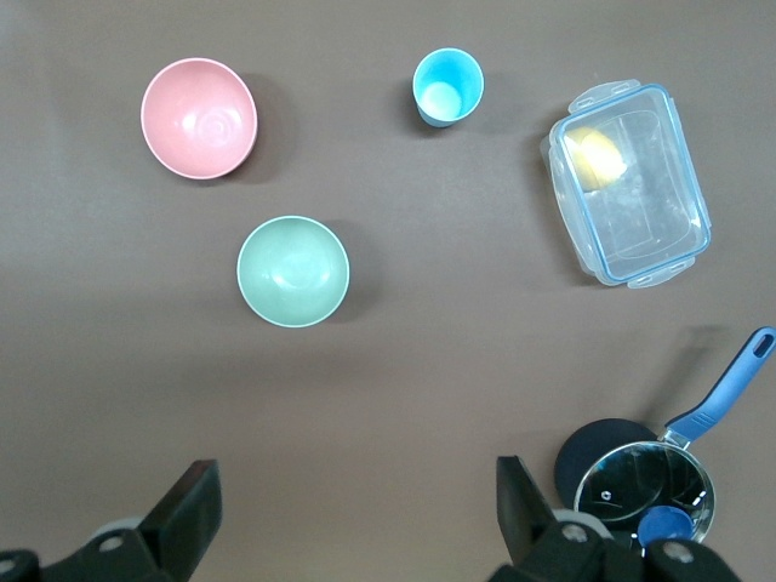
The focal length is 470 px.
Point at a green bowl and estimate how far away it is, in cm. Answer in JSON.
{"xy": [292, 261], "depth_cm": 60.9}
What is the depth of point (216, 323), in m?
0.628
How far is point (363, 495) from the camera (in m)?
0.661
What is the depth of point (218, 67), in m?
0.547
